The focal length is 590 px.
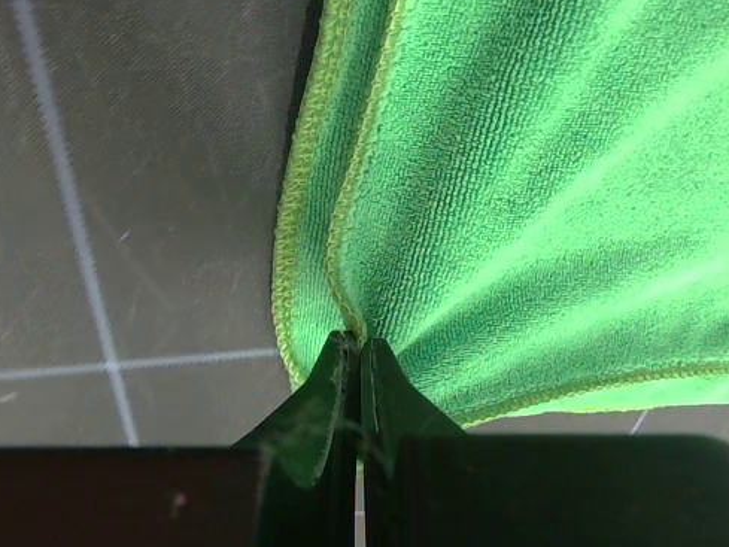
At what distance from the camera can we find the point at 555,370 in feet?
0.67

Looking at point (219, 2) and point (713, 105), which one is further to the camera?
point (713, 105)

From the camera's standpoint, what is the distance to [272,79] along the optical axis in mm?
130

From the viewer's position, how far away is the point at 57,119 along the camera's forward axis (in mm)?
125

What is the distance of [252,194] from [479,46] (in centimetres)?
6.4

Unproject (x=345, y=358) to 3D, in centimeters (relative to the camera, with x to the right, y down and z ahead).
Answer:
(-0.4, 1.8, 12.5)

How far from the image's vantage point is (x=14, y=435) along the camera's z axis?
0.18 m

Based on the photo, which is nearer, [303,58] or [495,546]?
[495,546]

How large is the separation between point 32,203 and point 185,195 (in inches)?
1.35

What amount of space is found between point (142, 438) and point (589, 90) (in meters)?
0.17

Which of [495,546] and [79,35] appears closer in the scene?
[495,546]

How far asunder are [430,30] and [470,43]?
0.033 ft

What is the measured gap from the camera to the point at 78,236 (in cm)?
14.3

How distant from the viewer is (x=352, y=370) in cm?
11.7

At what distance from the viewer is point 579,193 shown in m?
0.16

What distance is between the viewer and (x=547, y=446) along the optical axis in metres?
0.03

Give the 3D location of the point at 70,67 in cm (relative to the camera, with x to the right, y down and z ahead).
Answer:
(-6.0, -4.2, 11.9)

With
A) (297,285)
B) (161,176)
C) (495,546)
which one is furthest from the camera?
(297,285)

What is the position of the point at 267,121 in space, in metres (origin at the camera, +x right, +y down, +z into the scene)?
(-0.022, -0.035, 0.135)

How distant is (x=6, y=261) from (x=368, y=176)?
0.300 feet

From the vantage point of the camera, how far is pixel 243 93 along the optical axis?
0.13 metres

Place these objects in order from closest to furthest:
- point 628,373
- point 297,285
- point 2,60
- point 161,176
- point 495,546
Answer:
point 495,546 < point 2,60 < point 161,176 < point 297,285 < point 628,373

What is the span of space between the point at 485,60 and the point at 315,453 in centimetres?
9.9
